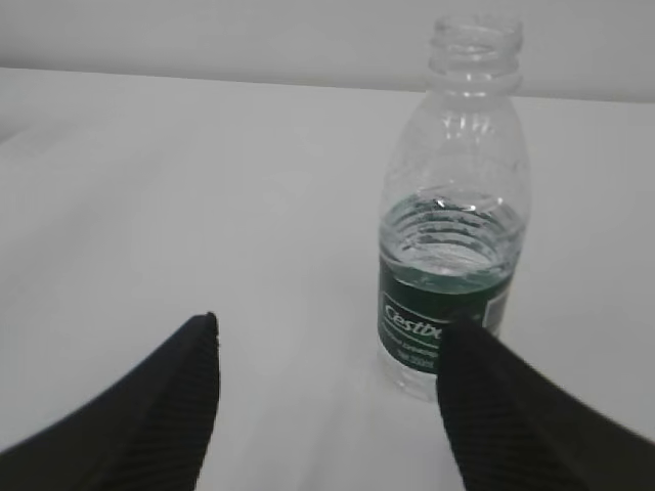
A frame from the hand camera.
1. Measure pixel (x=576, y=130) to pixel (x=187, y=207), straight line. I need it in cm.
34.3 cm
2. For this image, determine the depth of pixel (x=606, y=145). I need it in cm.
42.6 cm
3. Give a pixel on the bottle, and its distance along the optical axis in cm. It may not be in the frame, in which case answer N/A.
(x=455, y=226), 18.9 cm
